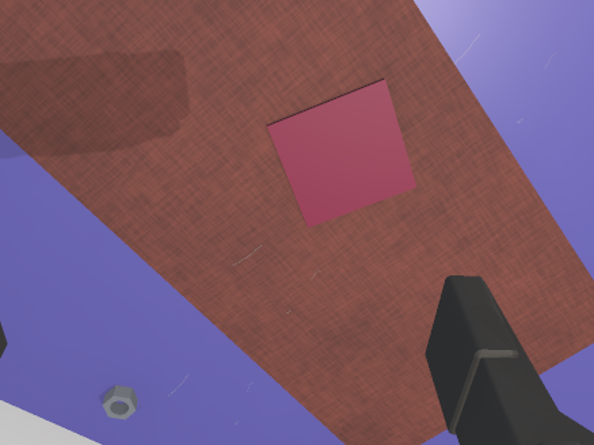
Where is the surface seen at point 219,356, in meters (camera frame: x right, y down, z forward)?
(-0.052, 0.089, 0.365)

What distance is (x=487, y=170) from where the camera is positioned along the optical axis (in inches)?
12.80

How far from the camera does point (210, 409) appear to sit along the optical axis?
15.18 inches

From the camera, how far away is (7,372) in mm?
352

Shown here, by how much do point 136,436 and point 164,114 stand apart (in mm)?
237

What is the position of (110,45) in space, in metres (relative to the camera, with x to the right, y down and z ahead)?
(-0.093, -0.088, 0.268)

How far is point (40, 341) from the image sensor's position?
13.54 inches

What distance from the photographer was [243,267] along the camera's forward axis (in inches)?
13.19

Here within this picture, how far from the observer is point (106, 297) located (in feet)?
1.10

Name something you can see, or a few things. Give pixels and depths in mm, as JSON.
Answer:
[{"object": "tile", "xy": [343, 153], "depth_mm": 307}, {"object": "nut", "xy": [120, 407], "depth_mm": 371}]

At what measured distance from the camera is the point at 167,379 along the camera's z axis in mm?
369

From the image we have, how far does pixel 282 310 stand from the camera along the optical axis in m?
0.35

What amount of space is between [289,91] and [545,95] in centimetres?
14.1
